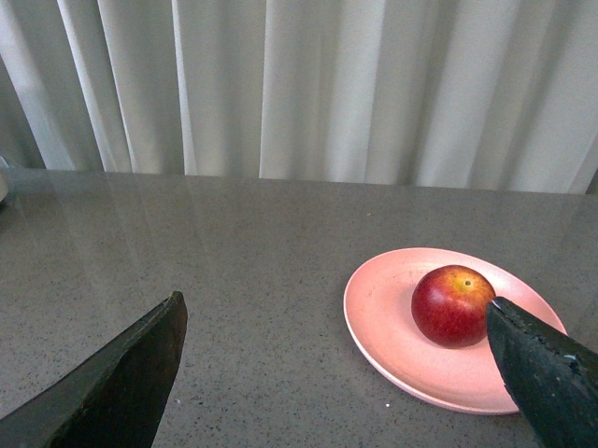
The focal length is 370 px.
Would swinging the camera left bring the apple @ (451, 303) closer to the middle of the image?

no

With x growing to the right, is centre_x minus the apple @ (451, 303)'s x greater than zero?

no

